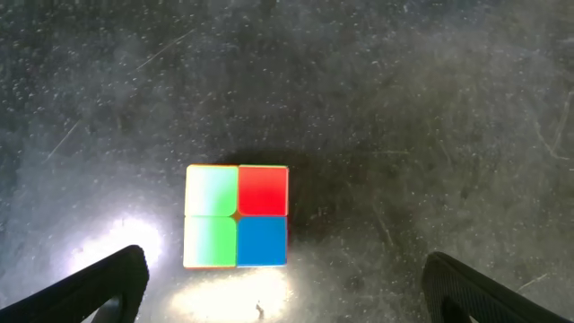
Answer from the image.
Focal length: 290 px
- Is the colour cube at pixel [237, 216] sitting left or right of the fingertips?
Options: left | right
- left
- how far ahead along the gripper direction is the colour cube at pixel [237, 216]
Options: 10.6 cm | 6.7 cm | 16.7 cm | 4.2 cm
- 4.2 cm
